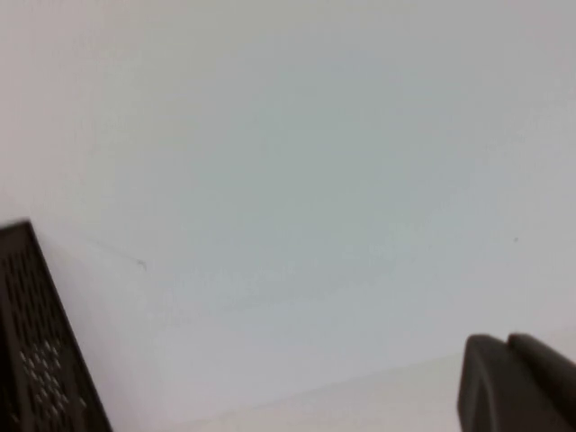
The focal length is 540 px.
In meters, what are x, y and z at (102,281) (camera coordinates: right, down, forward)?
(-0.189, 0.053, 0.566)

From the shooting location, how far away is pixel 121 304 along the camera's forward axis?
1.902 ft

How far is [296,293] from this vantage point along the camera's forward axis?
593mm

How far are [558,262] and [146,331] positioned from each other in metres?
0.458

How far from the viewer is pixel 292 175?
53.4cm

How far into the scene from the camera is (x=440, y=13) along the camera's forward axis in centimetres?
48.8

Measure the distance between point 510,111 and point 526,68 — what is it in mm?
40

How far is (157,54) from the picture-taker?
1.585ft

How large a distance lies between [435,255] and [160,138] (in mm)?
311

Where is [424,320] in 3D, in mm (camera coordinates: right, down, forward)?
(163, 104, 625)

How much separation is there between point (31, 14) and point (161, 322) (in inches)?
12.77

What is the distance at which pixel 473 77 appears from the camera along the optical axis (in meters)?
0.513

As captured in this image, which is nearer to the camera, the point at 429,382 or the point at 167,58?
the point at 167,58

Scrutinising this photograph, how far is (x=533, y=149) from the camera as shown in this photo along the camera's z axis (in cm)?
54.5

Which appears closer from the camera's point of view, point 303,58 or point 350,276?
point 303,58

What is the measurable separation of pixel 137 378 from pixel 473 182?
434mm

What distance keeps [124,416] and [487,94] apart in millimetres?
536

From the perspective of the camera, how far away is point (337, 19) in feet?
1.584

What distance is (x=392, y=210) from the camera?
560 mm

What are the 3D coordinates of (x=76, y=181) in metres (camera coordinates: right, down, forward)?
(-0.198, -0.047, 0.522)

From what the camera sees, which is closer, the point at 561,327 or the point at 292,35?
the point at 292,35
